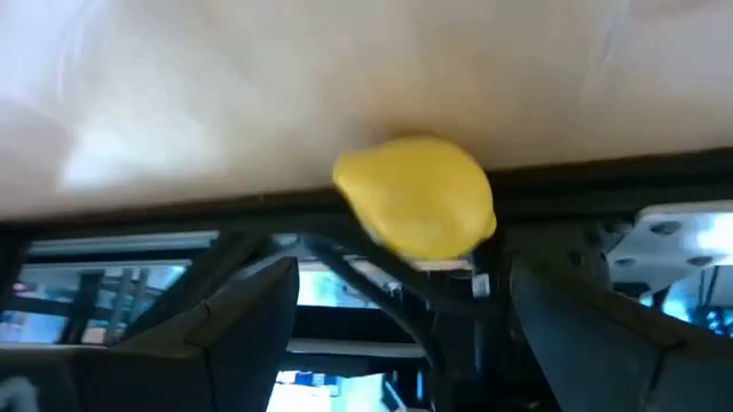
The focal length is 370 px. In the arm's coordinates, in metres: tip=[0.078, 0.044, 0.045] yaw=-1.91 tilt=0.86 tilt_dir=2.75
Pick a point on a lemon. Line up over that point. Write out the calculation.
Lemon: pixel (415, 197)
Going straight down, the gripper lands at: (407, 165)
Gap right in the picture ≈ 0.004 m
Gap up in the picture ≈ -0.006 m
Picture right, in the arm's axes = (cos(yaw), sin(yaw)) = (cos(-1.91), sin(-1.91)) = (-0.333, -0.943)
Picture up, in the arm's axes = (-sin(yaw), cos(yaw)) = (0.943, -0.333)
Move = gap right × picture right + gap up × picture up = 0.004 × (-0.333, -0.943) + (-0.006) × (0.943, -0.333) = (-0.007, -0.002) m
Target = tip + move = (0.078, 0.044) + (-0.007, -0.002) = (0.071, 0.042) m
Length of the move = √((-0.007)² + (-0.002)²) = 0.007 m
Lined up already (within 0.02 m)? 0.007 < 0.02, so yes
